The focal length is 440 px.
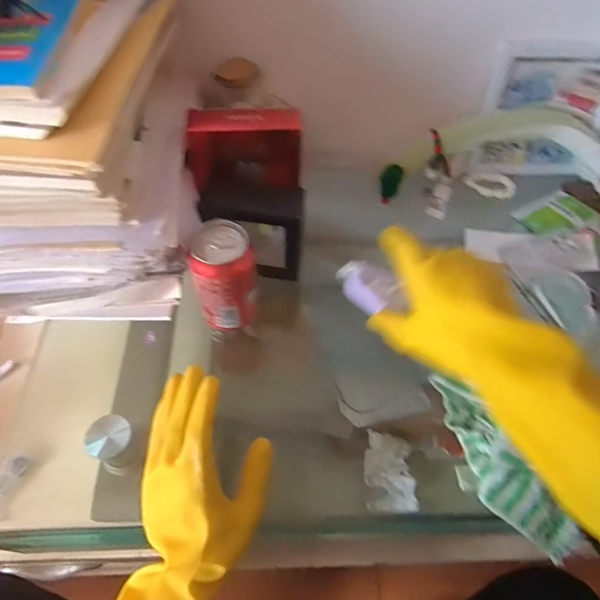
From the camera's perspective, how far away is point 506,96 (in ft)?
1.871

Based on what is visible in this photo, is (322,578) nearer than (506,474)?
No

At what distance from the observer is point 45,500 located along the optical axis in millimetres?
524

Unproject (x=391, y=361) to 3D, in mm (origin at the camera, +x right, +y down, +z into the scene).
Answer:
(141, 96, 684)

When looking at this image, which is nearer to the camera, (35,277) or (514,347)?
(514,347)

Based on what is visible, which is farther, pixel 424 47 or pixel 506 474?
pixel 424 47

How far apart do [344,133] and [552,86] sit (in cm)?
27.4

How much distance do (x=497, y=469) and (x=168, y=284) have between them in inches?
14.19

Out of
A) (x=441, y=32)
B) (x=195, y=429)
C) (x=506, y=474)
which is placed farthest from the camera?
(x=441, y=32)

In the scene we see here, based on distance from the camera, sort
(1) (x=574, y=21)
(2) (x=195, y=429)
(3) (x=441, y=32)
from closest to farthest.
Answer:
(2) (x=195, y=429) < (1) (x=574, y=21) < (3) (x=441, y=32)

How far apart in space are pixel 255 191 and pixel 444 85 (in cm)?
33.3

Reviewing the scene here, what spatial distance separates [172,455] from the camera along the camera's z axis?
0.347 meters

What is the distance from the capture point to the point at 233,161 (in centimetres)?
48.5

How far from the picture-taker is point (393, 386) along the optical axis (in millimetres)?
691

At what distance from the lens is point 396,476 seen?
0.693 metres

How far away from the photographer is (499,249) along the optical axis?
0.569 m

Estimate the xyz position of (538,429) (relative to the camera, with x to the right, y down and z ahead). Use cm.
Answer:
(15.9, 8.6, 29.3)

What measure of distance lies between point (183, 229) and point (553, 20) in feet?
1.737

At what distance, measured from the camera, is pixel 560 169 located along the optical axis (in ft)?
2.110

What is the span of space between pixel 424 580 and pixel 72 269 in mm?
749

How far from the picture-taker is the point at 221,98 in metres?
0.508

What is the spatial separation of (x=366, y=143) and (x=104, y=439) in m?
0.518

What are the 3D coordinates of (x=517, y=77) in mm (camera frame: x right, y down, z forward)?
(274, -279, 555)
